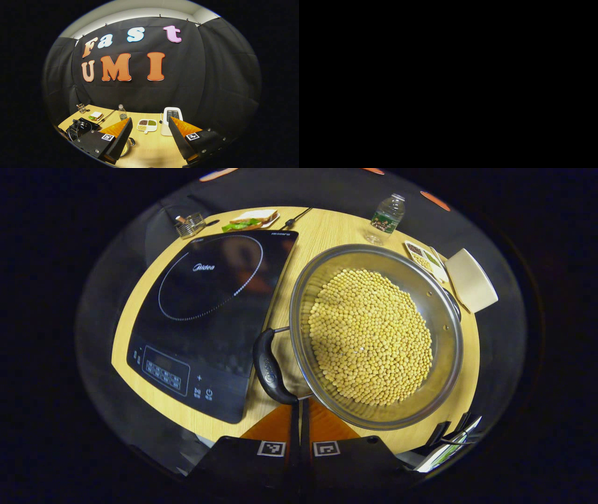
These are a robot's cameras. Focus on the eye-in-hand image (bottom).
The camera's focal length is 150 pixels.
Depth to the steel pot at pixel x=374, y=411, please. A rough figure will do. Don't use digits.
=> fifteen centimetres
Who is nearer to the camera, the black induction cooktop at pixel x=210, y=308 or the wooden table at pixel x=322, y=228?
=> the black induction cooktop
Please determine how far apart the spot at pixel x=307, y=421 and the spot at pixel x=384, y=302 are. A rough figure will do. Don't use digits.
=> twenty-one centimetres
